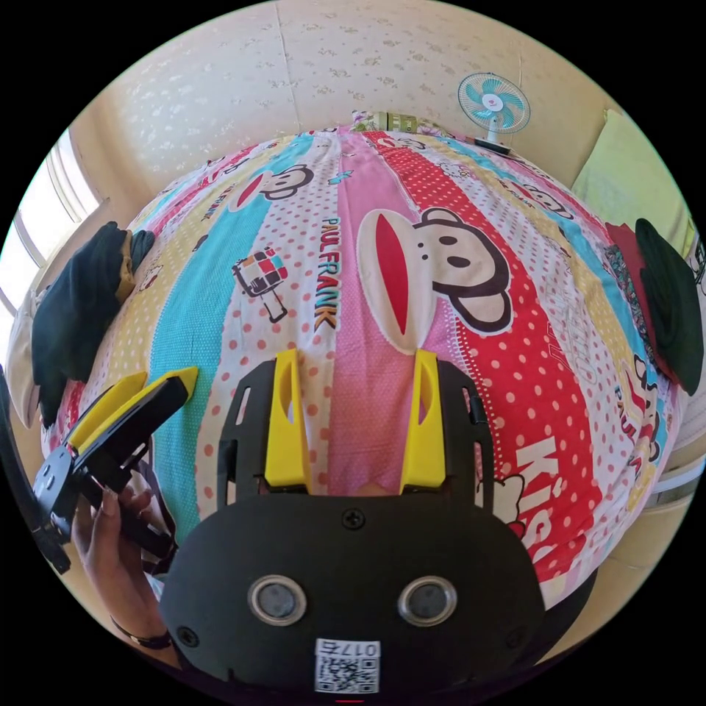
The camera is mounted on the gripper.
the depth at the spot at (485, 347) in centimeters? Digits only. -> 14.4
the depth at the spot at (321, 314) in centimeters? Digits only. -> 17.0
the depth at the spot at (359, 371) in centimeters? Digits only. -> 14.5
